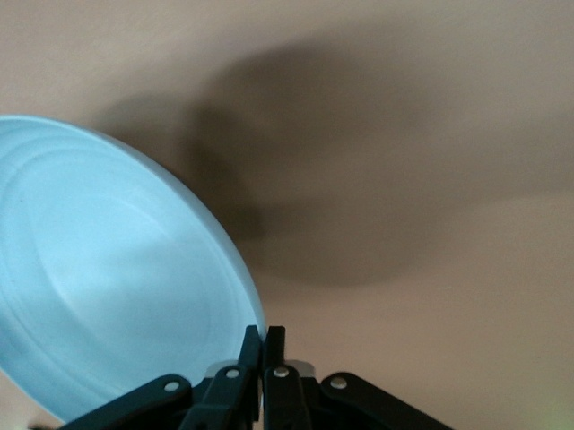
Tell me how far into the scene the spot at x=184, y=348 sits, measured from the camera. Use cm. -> The depth is 21.4 centimeters.
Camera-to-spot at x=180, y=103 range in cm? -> Its depth is about 24.9 centimeters.
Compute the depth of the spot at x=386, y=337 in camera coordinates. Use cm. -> About 31.1 centimeters.
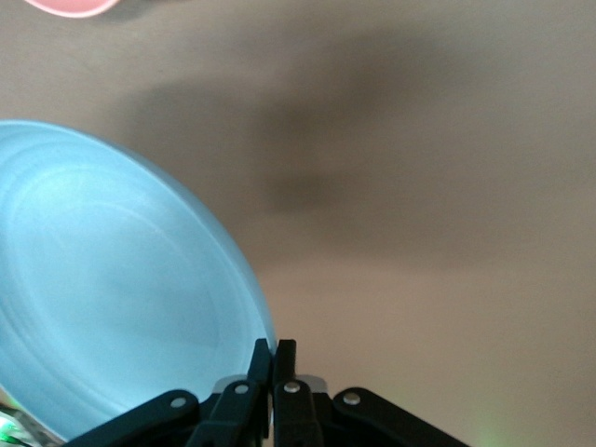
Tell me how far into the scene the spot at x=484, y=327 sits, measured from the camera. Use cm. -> The depth is 36.2 centimeters.
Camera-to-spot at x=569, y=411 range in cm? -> Its depth is about 39.7 centimeters.
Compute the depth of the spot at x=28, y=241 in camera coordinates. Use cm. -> About 19.5 centimeters.
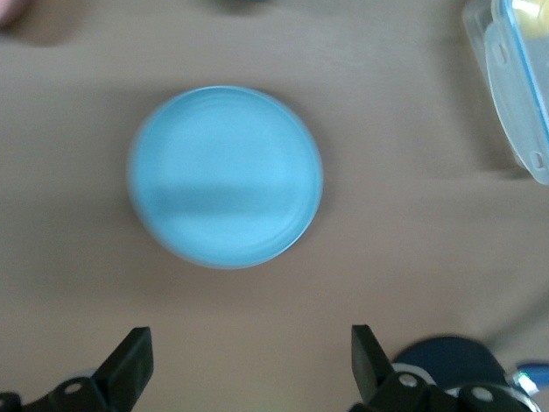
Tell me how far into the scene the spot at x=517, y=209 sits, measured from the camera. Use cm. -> The depth is 38.9 centimeters.
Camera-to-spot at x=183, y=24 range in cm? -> Its depth is about 32.6 centimeters.
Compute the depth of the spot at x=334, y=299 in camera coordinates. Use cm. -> About 43.8 centimeters.
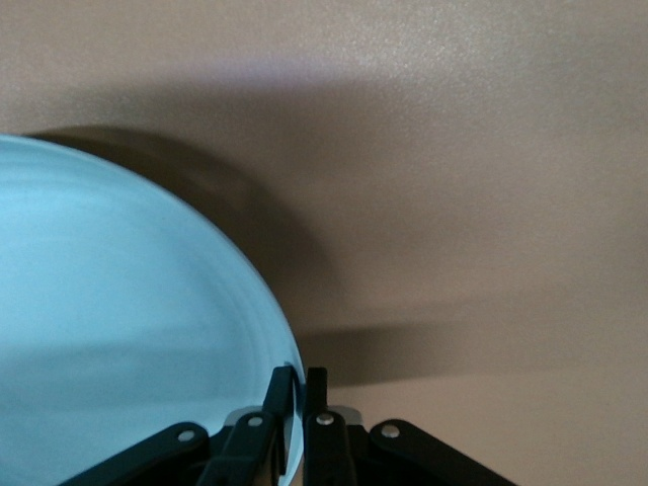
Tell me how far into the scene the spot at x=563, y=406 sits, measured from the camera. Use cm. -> The depth is 18.0 centimeters.
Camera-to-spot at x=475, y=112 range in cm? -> Its depth is about 13.6 centimeters.
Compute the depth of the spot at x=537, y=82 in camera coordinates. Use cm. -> About 13.2 centimeters.
